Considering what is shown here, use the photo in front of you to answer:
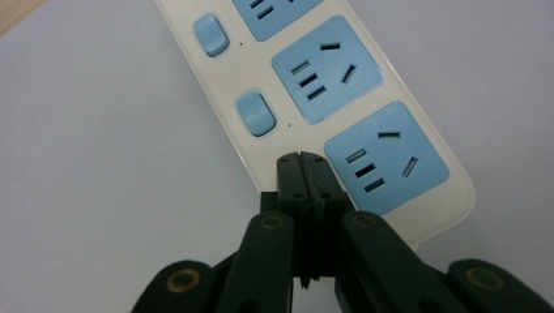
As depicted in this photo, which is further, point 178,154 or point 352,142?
point 178,154

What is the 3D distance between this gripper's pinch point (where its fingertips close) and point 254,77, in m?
0.045

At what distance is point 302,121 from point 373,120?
27 millimetres

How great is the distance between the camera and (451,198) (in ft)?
0.326

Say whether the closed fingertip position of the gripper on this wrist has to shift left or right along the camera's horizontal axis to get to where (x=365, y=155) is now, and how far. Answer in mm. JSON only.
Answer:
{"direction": "right", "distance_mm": 23}

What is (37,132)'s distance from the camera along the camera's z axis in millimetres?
183

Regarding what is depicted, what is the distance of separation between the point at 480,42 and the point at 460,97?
0.088 ft

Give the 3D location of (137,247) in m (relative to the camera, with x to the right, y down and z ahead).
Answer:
(-0.078, 0.052, 0.159)

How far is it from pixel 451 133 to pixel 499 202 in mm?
36

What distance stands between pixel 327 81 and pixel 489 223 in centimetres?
9.4

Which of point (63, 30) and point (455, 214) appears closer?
point (455, 214)

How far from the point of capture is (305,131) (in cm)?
11.3

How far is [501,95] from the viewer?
125 millimetres

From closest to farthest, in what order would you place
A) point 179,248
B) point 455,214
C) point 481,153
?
point 455,214, point 481,153, point 179,248

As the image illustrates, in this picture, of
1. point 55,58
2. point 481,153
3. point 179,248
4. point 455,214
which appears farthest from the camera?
point 55,58

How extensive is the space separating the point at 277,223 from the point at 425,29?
12.3 centimetres

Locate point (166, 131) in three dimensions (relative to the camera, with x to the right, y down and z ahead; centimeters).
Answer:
(-6.2, -1.4, 16.1)

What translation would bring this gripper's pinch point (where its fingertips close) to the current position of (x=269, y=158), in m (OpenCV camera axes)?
(-0.013, -0.006, 0.004)

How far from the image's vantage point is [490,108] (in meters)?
0.126

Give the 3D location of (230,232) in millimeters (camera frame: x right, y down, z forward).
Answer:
(-24, 40, 148)

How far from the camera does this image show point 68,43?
183 millimetres

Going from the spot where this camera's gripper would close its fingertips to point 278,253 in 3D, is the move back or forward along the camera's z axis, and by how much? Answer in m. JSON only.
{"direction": "back", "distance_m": 0.052}

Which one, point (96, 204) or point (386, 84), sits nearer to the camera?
point (386, 84)

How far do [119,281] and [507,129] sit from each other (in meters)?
0.212

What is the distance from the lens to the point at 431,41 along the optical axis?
0.133 meters

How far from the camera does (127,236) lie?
6.36 inches

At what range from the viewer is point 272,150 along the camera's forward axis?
4.57 inches
